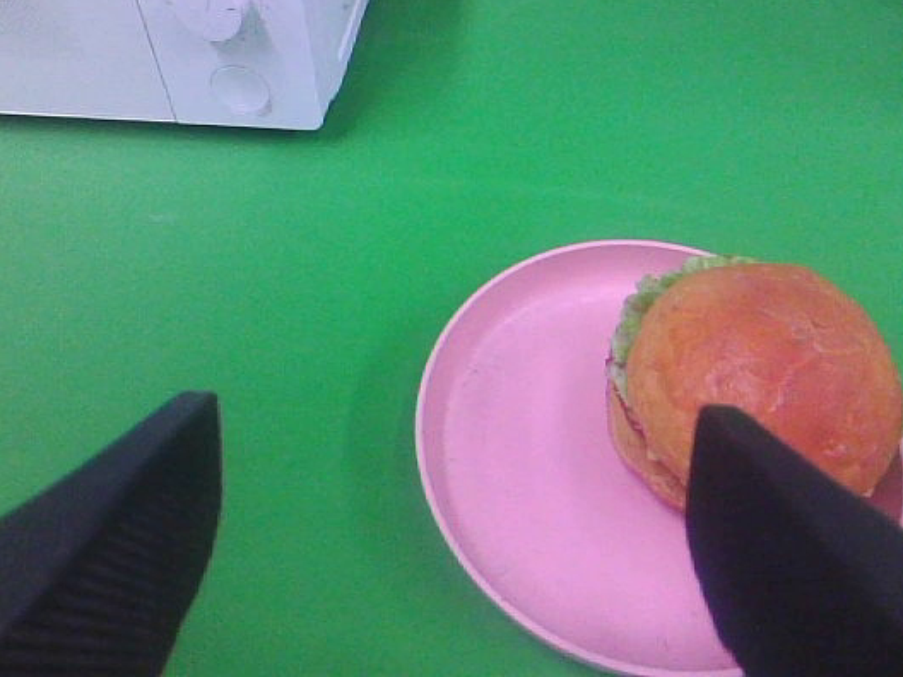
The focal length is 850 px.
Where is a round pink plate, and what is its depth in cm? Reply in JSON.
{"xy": [515, 438], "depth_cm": 39.1}
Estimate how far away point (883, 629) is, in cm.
7.9
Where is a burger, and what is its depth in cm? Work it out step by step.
Pixel: (756, 368)
Opposite edges: (608, 389), (897, 368)
Apparent size = √((897 − 608)² + (389 − 368)²) = 290 px
Physical size ≈ 10.8 cm
Depth = focal length × physical size / apparent size = 850 × 10.8 / 290 = 31.7 cm
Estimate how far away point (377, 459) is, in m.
0.392
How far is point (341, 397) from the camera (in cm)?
41.5
